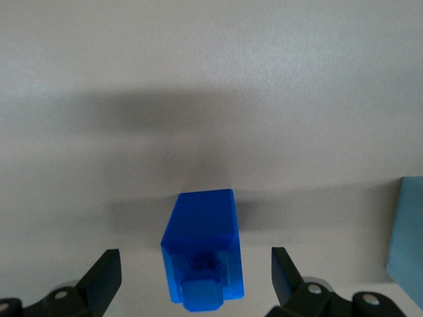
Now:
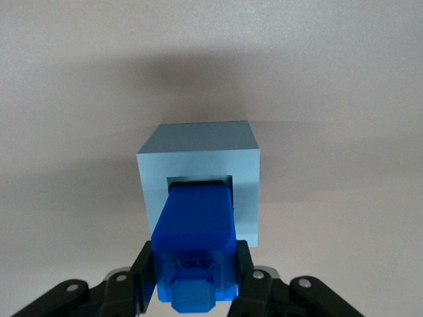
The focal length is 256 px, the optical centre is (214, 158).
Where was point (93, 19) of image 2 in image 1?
[357, 50]
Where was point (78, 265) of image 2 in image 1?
out of view
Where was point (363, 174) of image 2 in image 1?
out of view
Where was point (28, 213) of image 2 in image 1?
hidden
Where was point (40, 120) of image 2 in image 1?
[249, 169]
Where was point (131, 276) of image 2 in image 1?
on the gripper
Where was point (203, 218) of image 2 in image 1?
moved
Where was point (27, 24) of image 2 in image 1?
[274, 53]
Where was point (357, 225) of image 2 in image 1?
out of view
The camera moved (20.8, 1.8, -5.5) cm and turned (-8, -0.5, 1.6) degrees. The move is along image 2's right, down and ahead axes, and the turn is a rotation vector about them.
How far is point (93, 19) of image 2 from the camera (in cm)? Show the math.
In image 1: (357, 50)
Lens distortion: small
Without the rotation = (357, 50) rotated by (8, 0.5, -1.6) degrees = (367, 0)
Shift in x = 367 - 93 = 274 px
Pixels from centre = 367 - 214 = 153 px
Depth = (focal length * move right - pixels from centre * move ahead) / shift = (256 * 20.8 - 153 * (-5.5)) / 274 = (5324.8 - (-841.5)) / 274 = 6166.3 / 274 = 22.5 cm
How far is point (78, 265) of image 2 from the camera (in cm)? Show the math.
In image 1: out of view, so can't triangulate
Depth: about 33.7 cm
